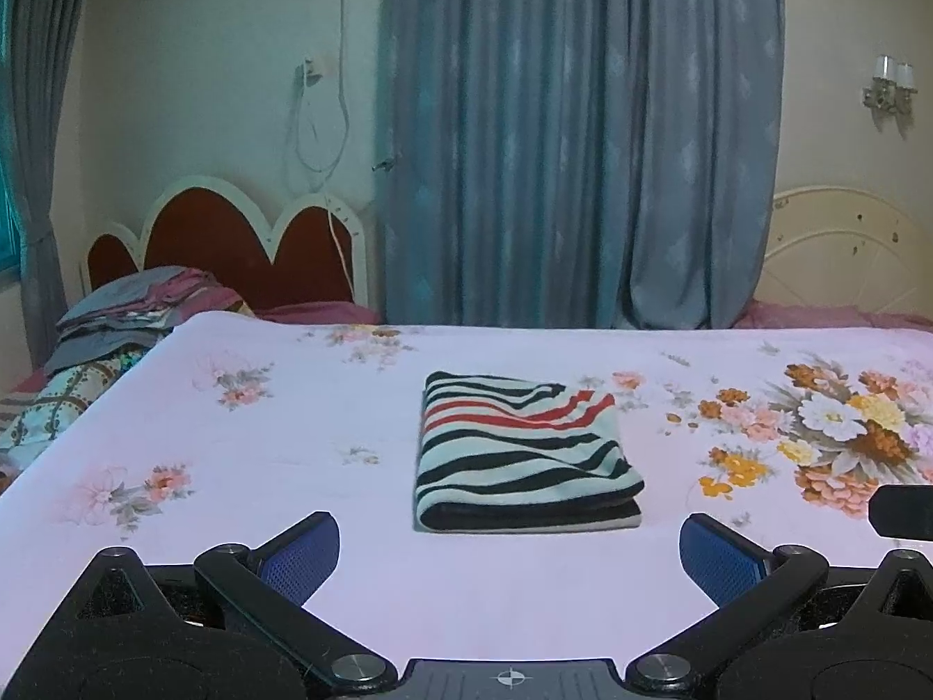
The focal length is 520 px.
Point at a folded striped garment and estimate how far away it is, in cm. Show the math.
Position in the image: (522, 450)
Endpoints: (417, 450), (634, 468)
Apparent span = √((634 - 417)² + (468 - 450)²) = 218 px
Real span ≈ 24.2 cm
Depth = focal length × real span / apparent span = 520 × 24.2 / 218 = 57.7 cm
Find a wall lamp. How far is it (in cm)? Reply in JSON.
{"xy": [890, 85], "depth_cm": 160.9}
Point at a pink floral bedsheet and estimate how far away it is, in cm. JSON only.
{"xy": [268, 467], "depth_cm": 56.9}
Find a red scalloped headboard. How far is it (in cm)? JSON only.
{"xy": [232, 237], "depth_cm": 185.2}
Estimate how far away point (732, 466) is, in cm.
61.3
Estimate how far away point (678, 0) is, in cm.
149.6
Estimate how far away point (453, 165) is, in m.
1.810
